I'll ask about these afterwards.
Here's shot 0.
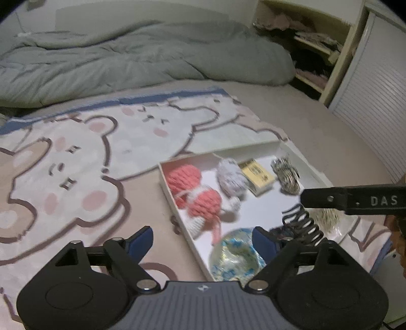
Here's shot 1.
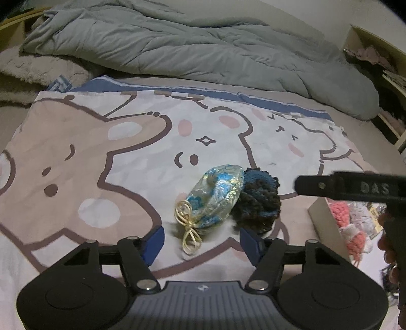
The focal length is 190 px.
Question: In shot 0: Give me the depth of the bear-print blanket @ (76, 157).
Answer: about 34.3 centimetres

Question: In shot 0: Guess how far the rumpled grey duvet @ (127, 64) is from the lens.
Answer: about 58.8 centimetres

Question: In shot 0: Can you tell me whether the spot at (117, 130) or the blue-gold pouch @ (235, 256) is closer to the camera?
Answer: the blue-gold pouch @ (235, 256)

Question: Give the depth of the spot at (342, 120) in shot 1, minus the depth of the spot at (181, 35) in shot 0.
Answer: -12.2 centimetres

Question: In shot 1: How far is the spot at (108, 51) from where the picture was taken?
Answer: about 39.3 centimetres

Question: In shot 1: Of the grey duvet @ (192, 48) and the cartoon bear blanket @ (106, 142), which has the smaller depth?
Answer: the cartoon bear blanket

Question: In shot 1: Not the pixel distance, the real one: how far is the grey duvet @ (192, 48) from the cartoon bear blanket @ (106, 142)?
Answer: about 45.1 centimetres

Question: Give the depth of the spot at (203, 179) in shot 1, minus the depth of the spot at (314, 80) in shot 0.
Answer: -72.4 centimetres

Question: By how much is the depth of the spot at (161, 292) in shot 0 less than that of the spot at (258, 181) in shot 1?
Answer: 19.2 centimetres

